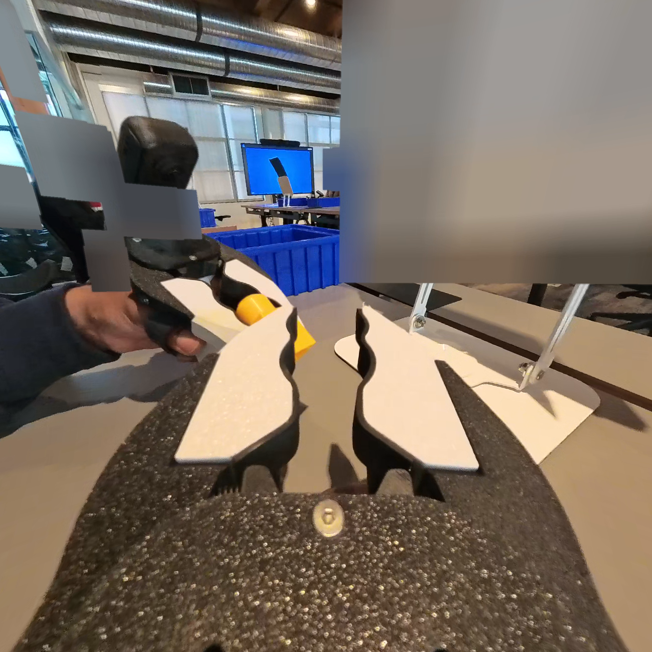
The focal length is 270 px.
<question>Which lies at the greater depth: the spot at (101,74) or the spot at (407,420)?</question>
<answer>The spot at (101,74), it's more distant.</answer>
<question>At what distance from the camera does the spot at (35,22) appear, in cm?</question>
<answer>Somewhere near 262 cm.</answer>
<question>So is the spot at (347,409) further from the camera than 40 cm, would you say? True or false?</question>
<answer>false</answer>
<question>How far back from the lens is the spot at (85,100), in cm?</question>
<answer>Approximately 464 cm.</answer>
